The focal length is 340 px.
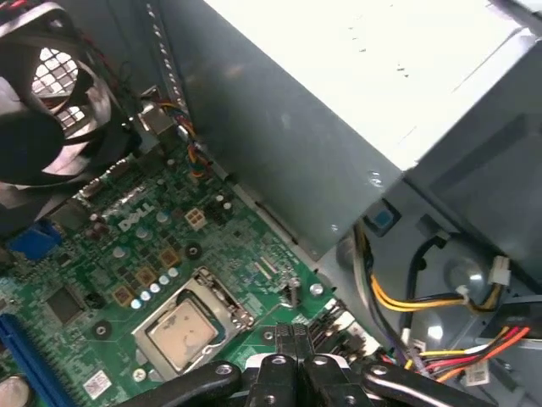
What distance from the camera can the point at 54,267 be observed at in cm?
22.3

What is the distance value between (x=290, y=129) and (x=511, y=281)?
0.207m

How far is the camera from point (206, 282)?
0.222 m

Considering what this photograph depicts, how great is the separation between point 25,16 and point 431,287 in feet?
0.870

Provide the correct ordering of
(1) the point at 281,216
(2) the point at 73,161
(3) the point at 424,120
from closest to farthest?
(3) the point at 424,120 < (2) the point at 73,161 < (1) the point at 281,216

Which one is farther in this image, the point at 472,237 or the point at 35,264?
the point at 472,237

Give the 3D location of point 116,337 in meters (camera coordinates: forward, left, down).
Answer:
(0.211, 0.098, 0.082)

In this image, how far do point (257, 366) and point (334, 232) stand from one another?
8.6cm

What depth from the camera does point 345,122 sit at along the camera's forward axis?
10.4 centimetres

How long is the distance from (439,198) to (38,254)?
0.937ft

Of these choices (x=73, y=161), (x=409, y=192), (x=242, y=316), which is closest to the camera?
(x=73, y=161)

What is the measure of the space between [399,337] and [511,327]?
61 millimetres

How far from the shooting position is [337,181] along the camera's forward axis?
5.32 inches

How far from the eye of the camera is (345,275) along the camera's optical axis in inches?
9.41

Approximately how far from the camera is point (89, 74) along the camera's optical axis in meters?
0.151

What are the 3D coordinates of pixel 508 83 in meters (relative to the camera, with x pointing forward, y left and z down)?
(0.158, -0.113, -0.059)

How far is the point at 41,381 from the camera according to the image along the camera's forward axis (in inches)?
7.67

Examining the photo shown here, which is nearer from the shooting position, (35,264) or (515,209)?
(515,209)

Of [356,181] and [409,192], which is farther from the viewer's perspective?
[409,192]

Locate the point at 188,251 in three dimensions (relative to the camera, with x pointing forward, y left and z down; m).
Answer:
(0.230, 0.057, 0.030)

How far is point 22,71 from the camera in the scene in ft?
0.428

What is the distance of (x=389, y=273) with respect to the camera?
0.798ft

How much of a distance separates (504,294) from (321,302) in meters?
0.129
